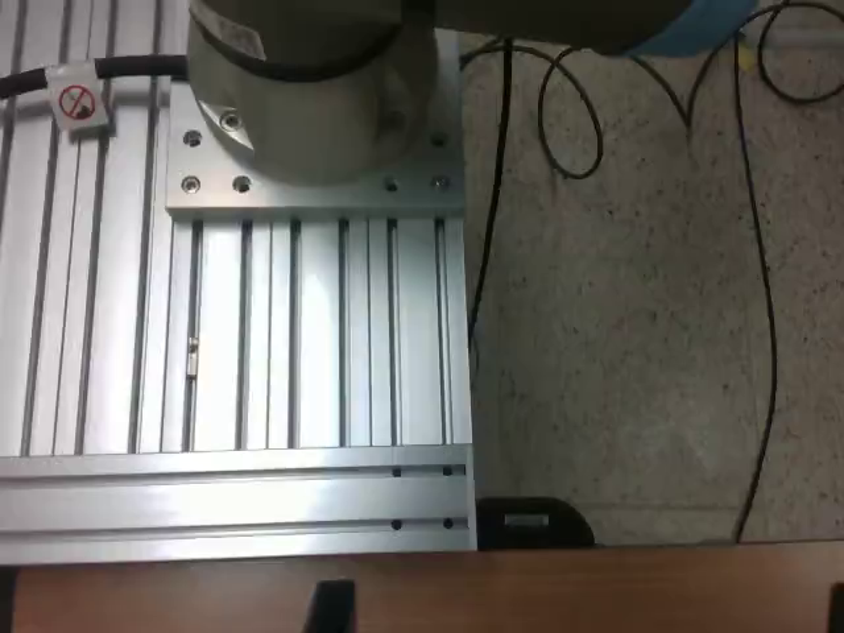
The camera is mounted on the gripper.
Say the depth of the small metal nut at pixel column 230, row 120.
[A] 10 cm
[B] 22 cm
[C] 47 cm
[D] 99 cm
[C]

